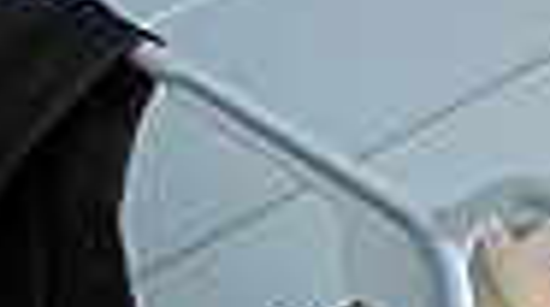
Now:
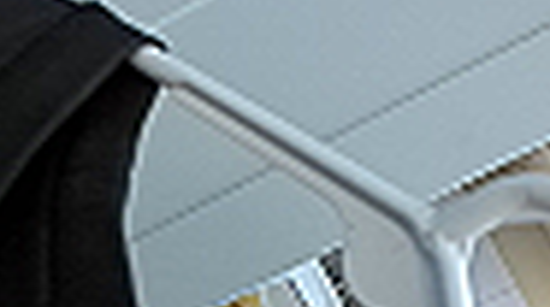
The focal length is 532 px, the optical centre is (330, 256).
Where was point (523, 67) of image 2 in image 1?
[416, 173]
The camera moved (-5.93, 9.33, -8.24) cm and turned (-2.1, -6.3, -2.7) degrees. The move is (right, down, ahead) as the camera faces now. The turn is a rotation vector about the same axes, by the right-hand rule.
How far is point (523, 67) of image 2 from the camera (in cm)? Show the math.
In image 1: (416, 173)
Lens distortion: small
Without the rotation = (416, 173) rotated by (2.1, 6.3, 2.7) degrees = (483, 156)
Disparity in y = 156 - 67 = 89 px
Pixels from centre = 156 - 256 = -100 px
Depth = (focal length * move down - pixels from centre * move ahead) / disparity = (532 * 9.33 - (-100) * (-8.24)) / 89 = (4963.56 - 824) / 89 = 4139.56 / 89 = 46.5 cm
